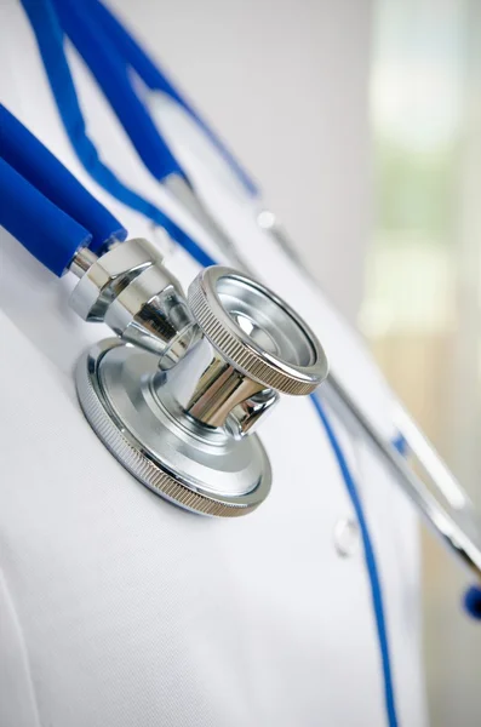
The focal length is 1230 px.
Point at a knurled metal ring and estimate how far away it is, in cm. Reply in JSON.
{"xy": [138, 451], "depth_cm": 22.6}
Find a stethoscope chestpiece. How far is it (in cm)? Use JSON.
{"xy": [196, 382], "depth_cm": 23.1}
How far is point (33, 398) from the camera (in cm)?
22.8
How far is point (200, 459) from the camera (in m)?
0.233
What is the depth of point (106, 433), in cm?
22.9
